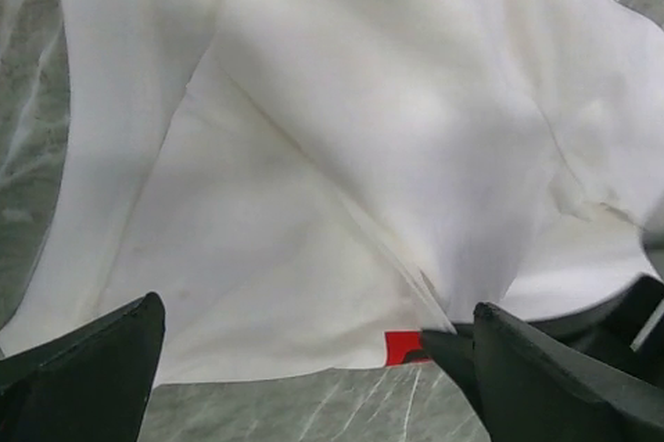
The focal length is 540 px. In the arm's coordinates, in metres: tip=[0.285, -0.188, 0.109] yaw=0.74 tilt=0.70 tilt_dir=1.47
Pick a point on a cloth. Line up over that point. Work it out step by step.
Cloth: pixel (420, 126)
Where the gripper would land: (200, 203)
Offset right in the image ≈ 0.107 m
Offset up in the image ≈ 0.023 m
Image right, in the arm's axes = (cos(yaw), sin(yaw)) = (cos(0.74), sin(0.74)) = (0.738, 0.674)
Image up, in the arm's axes = (-sin(yaw), cos(yaw)) = (-0.674, 0.738)
Move = offset right × image right + offset up × image up = 0.107 × (0.738, 0.674) + 0.023 × (-0.674, 0.738) = (0.063, 0.089) m
Goal = tip + move = (0.285, -0.188) + (0.063, 0.089) = (0.348, -0.099) m
Length of the move = √(0.063² + 0.089²) = 0.109 m
Already lined up (within 0.02 m)? 0.109 ≥ 0.02, so no
